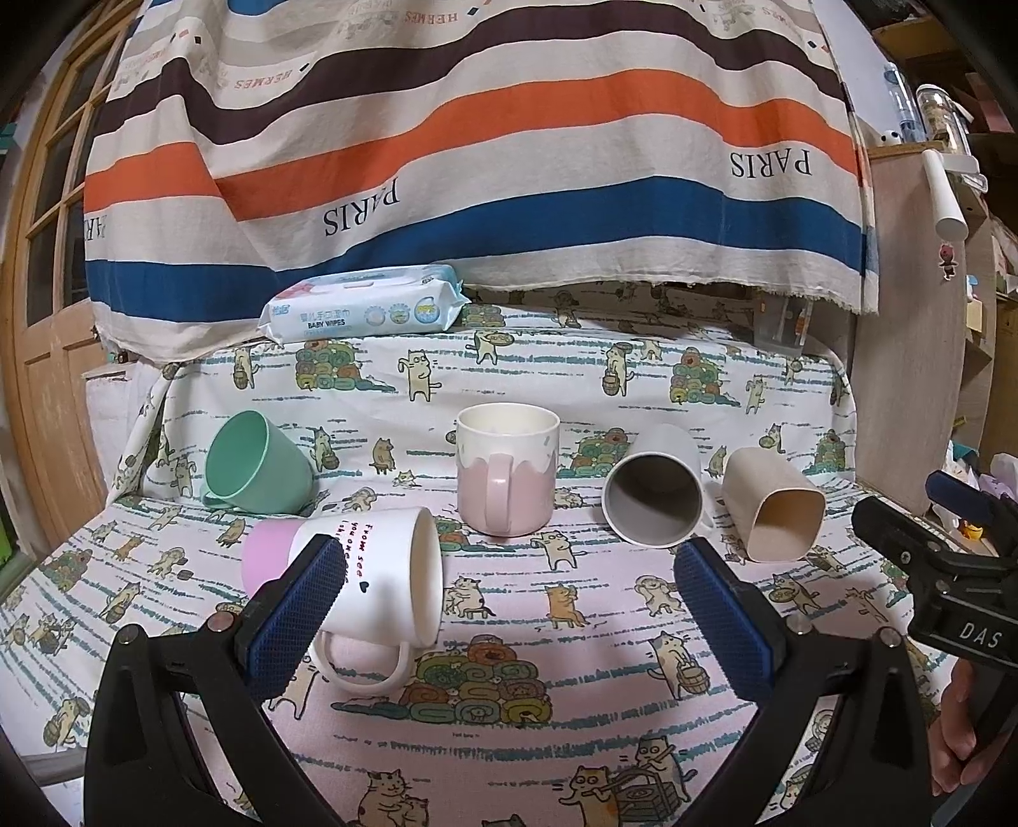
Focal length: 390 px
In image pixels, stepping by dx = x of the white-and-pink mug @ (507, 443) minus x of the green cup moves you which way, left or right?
right
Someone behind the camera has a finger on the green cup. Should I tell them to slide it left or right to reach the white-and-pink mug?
right
